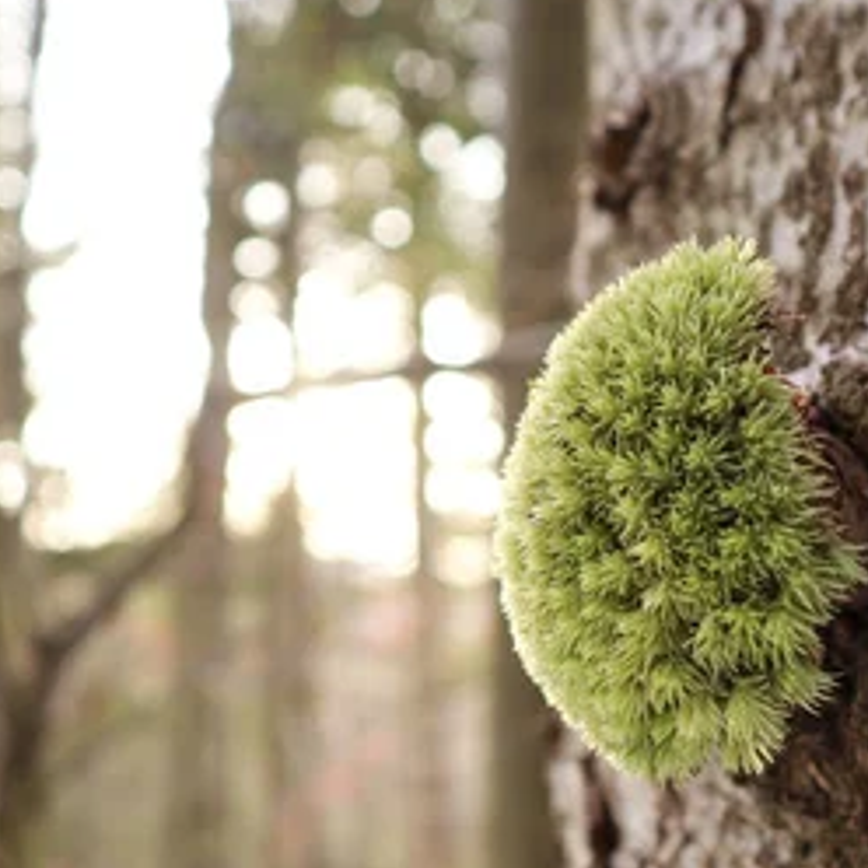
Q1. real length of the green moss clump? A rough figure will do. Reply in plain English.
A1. Best guess, 95 mm.

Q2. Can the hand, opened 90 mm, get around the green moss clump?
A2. yep

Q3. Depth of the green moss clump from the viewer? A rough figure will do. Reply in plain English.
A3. Somewhere near 302 mm.

